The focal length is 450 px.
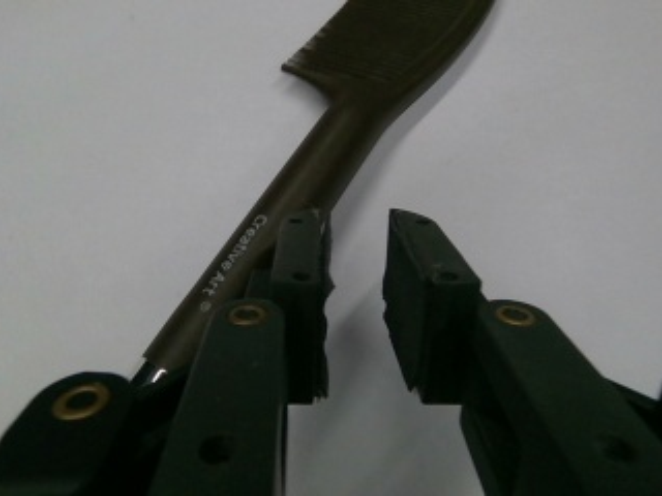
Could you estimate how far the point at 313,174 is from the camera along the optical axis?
4.27 inches

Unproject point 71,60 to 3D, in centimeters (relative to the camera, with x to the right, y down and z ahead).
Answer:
(-9.8, -7.1, 16.7)

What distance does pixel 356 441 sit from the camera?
0.347ft

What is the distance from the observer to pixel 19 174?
0.14 metres

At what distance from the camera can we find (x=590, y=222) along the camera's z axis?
0.13 meters

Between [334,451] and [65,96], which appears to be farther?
[65,96]

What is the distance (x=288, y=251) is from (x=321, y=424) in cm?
4.8

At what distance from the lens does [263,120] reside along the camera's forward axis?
14.9 centimetres

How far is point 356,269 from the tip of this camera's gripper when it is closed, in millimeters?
12

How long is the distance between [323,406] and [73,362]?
0.221 ft

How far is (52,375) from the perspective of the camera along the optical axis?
11.6 centimetres

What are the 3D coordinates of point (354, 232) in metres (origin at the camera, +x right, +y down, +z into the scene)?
(0.007, -0.004, 0.124)

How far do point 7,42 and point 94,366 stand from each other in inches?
5.59

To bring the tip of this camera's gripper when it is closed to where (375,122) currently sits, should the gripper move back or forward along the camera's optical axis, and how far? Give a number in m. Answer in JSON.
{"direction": "forward", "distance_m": 0.022}

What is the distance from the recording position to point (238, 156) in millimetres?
144

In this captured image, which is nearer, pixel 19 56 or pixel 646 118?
pixel 646 118

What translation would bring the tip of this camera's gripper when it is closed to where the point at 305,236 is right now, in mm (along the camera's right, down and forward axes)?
(-13, -4, -23)

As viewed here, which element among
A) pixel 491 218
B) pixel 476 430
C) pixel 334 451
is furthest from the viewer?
pixel 491 218

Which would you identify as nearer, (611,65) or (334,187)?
(334,187)

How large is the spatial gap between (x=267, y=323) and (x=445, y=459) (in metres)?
0.06

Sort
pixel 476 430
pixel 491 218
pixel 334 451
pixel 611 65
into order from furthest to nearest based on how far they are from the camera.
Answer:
pixel 611 65, pixel 491 218, pixel 334 451, pixel 476 430

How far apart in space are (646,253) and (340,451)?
97 millimetres

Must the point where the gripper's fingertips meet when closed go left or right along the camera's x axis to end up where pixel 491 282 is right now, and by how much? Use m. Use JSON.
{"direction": "right", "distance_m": 0.035}

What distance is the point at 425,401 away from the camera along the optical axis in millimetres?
83

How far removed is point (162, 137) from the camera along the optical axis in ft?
0.49

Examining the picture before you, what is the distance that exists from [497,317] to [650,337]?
0.219 feet

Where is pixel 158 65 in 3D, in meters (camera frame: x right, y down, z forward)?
(-0.064, -0.067, 0.164)
